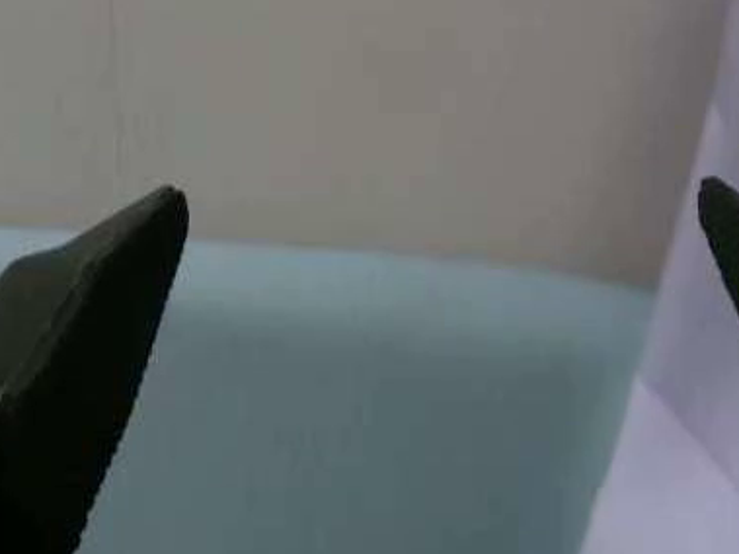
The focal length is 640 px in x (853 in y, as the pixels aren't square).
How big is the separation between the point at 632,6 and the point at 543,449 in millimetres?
334

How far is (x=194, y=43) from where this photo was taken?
0.70 metres

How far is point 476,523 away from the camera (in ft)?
1.93

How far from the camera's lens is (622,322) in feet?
2.03

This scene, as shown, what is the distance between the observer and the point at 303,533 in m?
0.64

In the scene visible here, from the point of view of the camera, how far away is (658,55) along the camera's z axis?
60.8 cm

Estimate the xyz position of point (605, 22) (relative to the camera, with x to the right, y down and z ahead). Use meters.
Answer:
(0.236, -0.190, 0.612)

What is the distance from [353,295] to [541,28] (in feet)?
0.92

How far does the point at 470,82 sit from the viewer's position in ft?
2.14

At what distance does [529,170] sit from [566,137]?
0.149ft

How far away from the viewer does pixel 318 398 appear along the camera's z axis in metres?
0.62

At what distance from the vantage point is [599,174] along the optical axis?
0.64 meters

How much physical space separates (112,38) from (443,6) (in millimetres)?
380

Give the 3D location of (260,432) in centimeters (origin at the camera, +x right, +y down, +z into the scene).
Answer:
(-10.7, 11.4, 64.1)

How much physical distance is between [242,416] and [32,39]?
0.42 meters

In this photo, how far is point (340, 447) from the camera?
62.2 centimetres

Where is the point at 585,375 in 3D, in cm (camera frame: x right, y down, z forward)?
(19.8, 6.7, 57.7)

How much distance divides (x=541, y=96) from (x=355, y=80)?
0.20 metres
